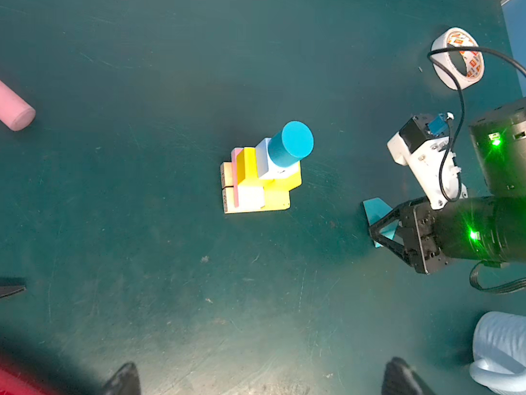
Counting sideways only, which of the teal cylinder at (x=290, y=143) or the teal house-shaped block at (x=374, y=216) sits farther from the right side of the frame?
the teal cylinder

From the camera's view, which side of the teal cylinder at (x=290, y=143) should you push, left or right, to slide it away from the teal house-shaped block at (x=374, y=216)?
right

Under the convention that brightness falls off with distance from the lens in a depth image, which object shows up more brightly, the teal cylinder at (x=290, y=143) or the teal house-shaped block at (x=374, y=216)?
the teal cylinder

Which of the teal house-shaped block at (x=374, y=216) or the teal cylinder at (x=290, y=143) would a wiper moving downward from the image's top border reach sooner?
the teal cylinder

